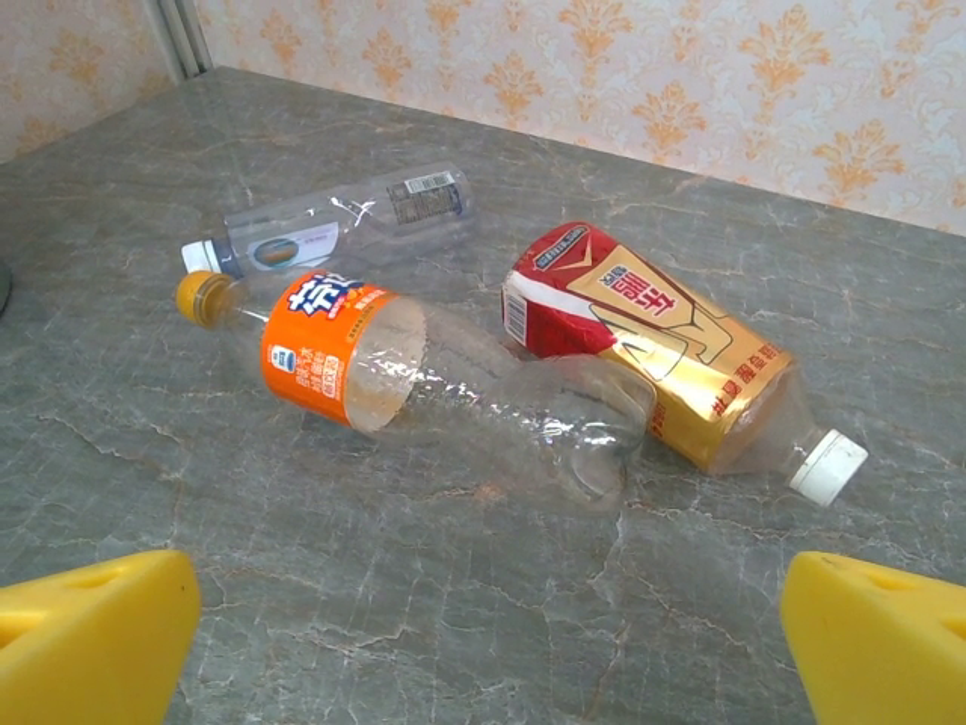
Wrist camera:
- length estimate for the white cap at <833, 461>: 0.03 m
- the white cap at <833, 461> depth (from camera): 0.24 m
